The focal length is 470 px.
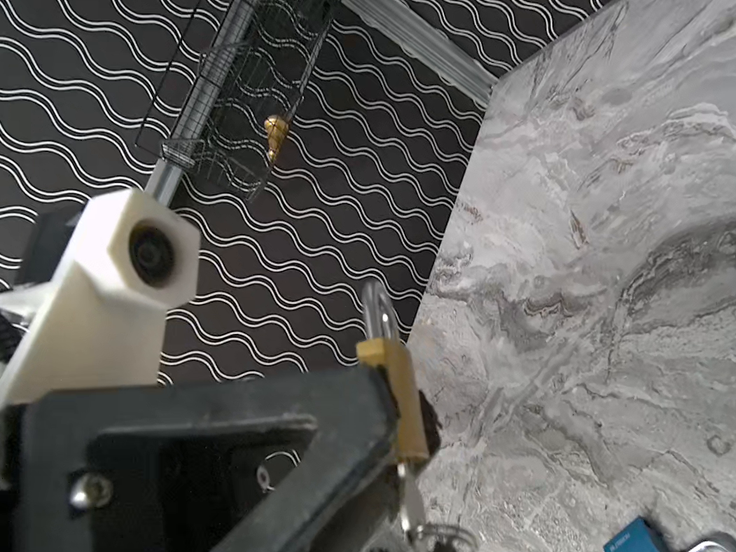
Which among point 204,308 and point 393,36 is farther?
point 393,36

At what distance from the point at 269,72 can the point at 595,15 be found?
455mm

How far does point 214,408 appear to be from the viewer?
0.335ft

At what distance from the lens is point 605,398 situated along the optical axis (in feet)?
1.169

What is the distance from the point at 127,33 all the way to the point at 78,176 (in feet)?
0.612

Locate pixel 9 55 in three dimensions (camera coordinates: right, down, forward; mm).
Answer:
(-415, -239, 609)

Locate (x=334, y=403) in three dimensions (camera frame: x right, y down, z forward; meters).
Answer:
(-0.006, 0.025, 0.095)

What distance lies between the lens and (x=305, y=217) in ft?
2.408

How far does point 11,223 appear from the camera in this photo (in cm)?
59.6

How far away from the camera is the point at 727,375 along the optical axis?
28.1 centimetres

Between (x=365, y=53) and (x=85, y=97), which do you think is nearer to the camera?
(x=85, y=97)

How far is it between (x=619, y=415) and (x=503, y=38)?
615mm

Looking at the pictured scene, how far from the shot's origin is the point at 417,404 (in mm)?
107

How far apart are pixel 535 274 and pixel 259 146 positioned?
0.431m

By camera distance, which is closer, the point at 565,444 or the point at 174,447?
the point at 174,447

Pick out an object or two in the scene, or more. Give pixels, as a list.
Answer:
- key ring (445,536)

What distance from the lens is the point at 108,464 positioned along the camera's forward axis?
0.104 metres

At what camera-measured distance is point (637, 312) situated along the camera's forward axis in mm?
362
